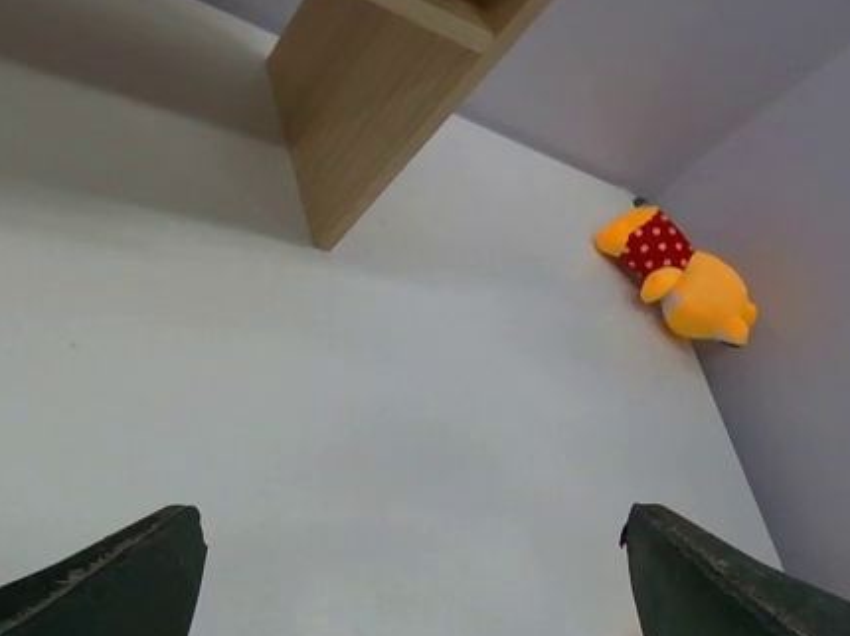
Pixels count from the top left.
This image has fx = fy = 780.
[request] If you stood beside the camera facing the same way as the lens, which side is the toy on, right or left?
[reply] right
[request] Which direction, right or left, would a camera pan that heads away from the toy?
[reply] left
